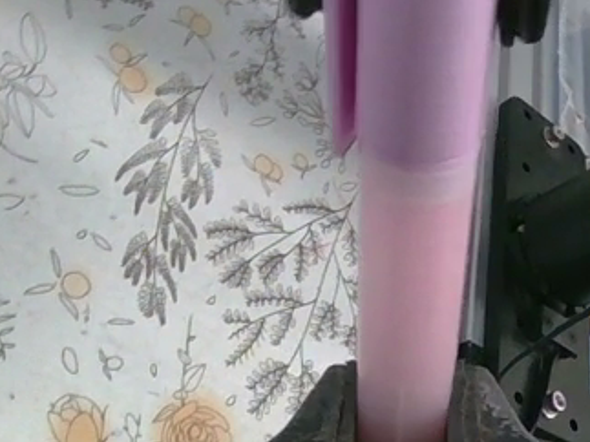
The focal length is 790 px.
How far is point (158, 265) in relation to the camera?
289 mm

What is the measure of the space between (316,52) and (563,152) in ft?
0.56

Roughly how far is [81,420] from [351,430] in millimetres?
156

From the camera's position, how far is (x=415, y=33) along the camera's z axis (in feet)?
0.25

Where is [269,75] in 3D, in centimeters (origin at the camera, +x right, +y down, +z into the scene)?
(-1.0, -6.4, 35.9)

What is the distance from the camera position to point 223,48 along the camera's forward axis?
35.1 centimetres

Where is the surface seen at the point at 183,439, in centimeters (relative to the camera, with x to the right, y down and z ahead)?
(-3.6, 7.3, 26.6)

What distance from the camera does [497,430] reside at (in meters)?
0.10

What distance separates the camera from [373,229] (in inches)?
3.69

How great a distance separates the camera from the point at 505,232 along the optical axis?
392 millimetres

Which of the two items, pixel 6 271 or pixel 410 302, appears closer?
pixel 410 302

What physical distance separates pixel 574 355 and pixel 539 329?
3.1cm

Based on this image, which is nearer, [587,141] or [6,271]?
[6,271]

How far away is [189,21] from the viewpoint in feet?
1.13

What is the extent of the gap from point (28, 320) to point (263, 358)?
0.274ft

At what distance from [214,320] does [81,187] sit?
6.4 centimetres

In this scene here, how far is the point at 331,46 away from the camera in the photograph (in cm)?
8.7

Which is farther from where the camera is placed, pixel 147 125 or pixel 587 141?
pixel 587 141

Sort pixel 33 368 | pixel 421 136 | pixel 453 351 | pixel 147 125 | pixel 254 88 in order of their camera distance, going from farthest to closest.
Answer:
1. pixel 254 88
2. pixel 147 125
3. pixel 33 368
4. pixel 453 351
5. pixel 421 136

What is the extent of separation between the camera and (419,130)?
3.26 inches

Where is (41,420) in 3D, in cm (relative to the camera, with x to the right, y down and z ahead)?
(-7.4, 6.0, 24.4)

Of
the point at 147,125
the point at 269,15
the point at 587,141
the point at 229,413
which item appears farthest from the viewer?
the point at 587,141
